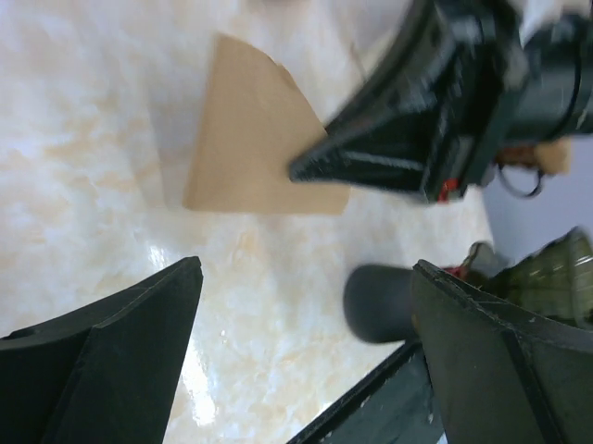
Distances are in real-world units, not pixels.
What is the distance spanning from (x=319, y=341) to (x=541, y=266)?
0.665 ft

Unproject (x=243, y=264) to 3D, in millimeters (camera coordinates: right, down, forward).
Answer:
(-50, 36, 312)

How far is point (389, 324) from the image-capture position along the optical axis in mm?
357

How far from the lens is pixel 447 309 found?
0.358 feet

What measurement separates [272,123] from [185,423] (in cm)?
21.8

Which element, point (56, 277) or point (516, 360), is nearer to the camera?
point (516, 360)

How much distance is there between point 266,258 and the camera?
0.330 metres

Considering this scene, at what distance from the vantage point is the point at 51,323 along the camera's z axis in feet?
0.272

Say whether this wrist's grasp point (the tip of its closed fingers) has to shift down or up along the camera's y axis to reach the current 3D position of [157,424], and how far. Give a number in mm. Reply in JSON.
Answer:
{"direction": "down", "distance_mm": 41}

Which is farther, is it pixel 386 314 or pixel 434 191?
pixel 386 314

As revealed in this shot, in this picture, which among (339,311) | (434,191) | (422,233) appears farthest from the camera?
(422,233)

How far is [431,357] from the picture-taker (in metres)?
0.124

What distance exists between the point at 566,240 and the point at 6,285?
0.362 metres

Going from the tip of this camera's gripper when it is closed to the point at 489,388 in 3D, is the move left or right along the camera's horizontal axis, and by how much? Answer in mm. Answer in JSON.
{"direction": "right", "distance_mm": 43}

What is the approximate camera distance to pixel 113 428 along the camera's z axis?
85mm

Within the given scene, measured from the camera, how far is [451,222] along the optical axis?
23.41 inches

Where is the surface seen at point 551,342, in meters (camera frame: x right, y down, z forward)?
(0.047, 0.023, 0.067)

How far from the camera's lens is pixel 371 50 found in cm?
47.6

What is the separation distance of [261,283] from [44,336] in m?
0.253

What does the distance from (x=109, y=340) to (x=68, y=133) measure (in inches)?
8.24

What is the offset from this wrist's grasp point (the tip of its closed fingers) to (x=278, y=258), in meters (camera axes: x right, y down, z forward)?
(-0.022, 0.015, 0.191)

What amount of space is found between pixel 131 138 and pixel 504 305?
0.261 meters

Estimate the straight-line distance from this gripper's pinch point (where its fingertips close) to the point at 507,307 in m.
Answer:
0.077

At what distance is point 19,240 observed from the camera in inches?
8.31

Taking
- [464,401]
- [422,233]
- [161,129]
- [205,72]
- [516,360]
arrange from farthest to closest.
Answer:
[422,233] > [205,72] > [161,129] > [464,401] > [516,360]

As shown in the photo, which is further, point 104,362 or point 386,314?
point 386,314

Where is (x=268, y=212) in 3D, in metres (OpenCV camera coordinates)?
(-0.023, -0.007, 0.249)
